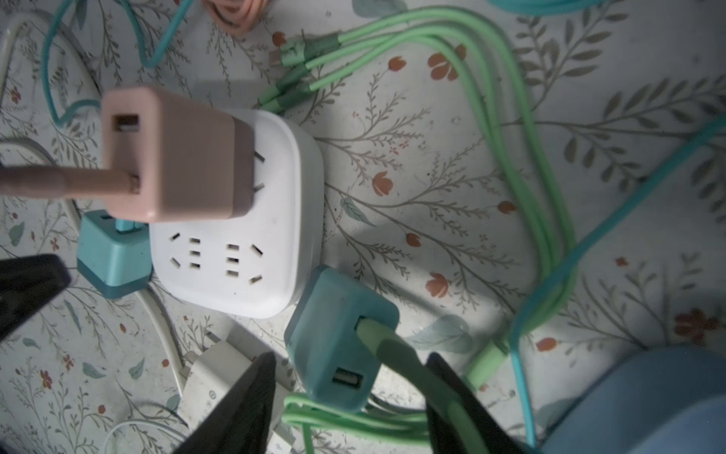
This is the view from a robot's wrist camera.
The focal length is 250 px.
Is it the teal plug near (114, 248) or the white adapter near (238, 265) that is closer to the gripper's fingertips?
the white adapter
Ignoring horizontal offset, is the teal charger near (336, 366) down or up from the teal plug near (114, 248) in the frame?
down
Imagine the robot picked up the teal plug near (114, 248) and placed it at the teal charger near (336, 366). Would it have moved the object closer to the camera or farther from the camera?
closer
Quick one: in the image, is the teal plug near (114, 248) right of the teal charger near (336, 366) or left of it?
left
